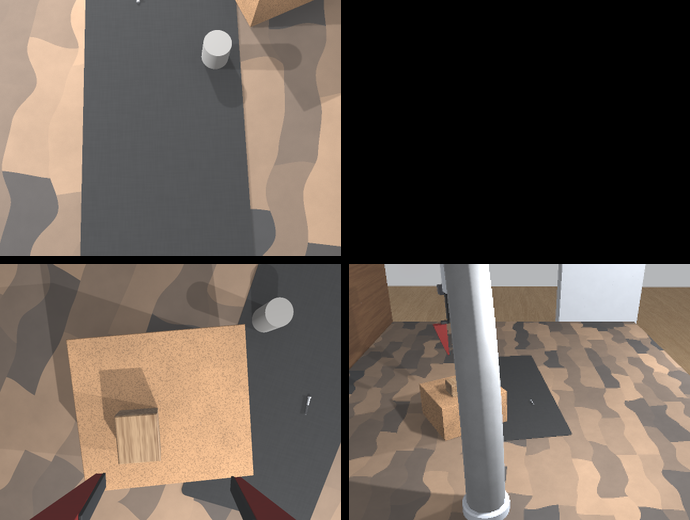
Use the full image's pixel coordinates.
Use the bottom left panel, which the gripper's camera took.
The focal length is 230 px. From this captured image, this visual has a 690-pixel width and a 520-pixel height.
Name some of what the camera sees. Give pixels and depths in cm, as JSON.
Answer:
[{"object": "bolt", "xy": [307, 405], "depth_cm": 32.9}, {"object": "cylinder", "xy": [272, 315], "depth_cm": 27.8}, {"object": "block", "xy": [138, 435], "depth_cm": 20.4}, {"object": "box", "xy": [183, 396], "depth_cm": 23.3}]

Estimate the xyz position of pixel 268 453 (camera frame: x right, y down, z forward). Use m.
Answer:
(0.142, 0.090, 0.337)

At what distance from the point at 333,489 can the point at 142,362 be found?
0.34 metres

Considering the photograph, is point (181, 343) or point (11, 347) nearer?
point (181, 343)

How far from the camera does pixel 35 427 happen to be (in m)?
0.32

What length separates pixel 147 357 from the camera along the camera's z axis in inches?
9.00

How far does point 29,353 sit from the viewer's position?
1.029 feet

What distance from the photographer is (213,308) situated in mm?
316

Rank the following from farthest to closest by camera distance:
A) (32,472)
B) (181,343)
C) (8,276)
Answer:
1. (32,472)
2. (8,276)
3. (181,343)

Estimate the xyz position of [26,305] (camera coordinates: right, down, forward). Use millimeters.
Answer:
(-191, -114, 308)

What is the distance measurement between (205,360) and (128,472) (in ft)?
0.46

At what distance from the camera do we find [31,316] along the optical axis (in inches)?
12.17

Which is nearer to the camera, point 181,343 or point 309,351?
point 181,343

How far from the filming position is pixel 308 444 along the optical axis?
1.110 ft

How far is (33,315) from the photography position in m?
0.31

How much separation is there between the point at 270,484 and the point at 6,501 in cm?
38.4

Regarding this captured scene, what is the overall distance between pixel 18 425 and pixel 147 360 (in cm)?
22.4

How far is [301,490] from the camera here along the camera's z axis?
34.5 centimetres
